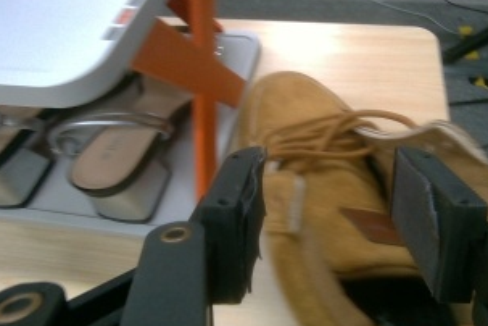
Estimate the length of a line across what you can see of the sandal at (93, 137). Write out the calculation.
Actual span ≈ 7.6 cm
Edges: (56, 126), (156, 156)
Span in pixels = √((156 - 56)² + (156 - 126)²) = 104 px
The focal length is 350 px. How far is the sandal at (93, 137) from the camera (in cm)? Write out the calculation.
Depth = focal length × actual span / span in pixels = 350 × 7.6 / 104 = 25.6 cm
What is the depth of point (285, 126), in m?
0.266
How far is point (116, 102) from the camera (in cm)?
30.8
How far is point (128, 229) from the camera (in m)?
0.277
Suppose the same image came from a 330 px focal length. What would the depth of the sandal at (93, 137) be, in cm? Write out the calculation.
Depth = focal length × actual span / span in pixels = 330 × 7.6 / 104 = 24.1 cm
